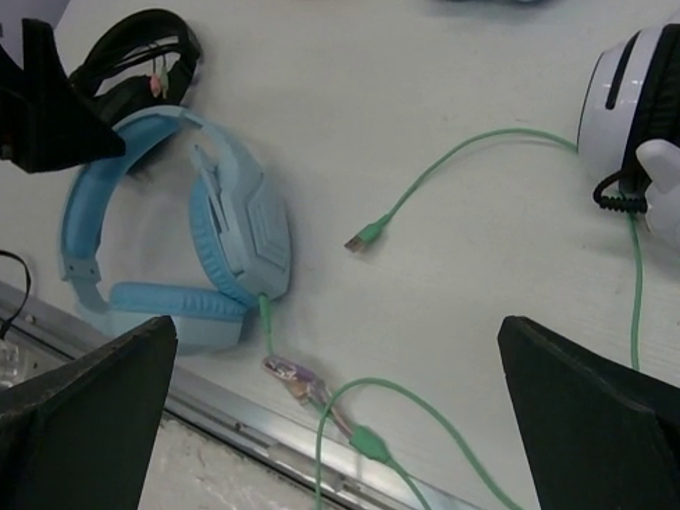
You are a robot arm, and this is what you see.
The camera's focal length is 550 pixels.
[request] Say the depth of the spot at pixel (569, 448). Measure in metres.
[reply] about 0.105 m
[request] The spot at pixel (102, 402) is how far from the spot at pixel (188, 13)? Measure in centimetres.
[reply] about 63.6 cm
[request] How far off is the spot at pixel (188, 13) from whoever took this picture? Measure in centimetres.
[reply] about 64.1 cm
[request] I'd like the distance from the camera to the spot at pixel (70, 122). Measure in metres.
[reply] about 0.384 m
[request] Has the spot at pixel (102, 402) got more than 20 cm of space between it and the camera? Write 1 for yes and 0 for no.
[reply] 0
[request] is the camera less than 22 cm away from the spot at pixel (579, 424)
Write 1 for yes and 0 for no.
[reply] 1
